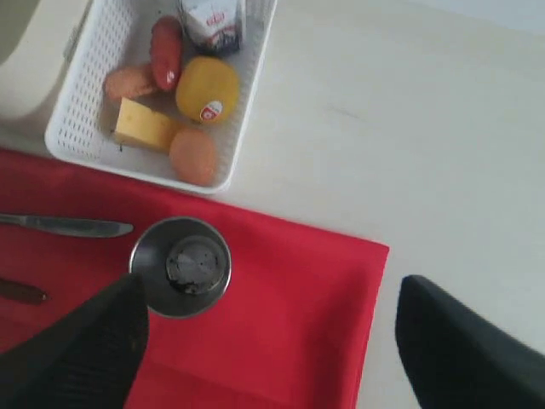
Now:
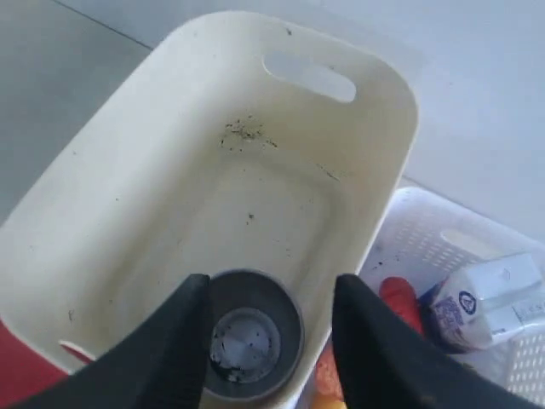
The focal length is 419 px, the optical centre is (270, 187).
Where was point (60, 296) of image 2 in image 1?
out of view
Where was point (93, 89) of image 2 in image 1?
out of view
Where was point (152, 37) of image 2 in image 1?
out of view
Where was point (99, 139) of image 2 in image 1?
out of view
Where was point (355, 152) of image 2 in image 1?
out of view
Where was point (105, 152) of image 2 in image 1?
out of view
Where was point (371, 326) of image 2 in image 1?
on the gripper
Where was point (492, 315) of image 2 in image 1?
out of view
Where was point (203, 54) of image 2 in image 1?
out of view
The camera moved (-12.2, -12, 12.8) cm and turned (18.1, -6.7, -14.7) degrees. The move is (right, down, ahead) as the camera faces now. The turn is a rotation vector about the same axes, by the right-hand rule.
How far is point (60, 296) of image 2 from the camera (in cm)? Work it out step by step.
Match in image 1: out of view, so can't triangulate
Depth ≈ 27.2 cm
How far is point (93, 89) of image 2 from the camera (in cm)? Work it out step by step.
Match in image 1: out of view, so can't triangulate
Depth ≈ 44.9 cm
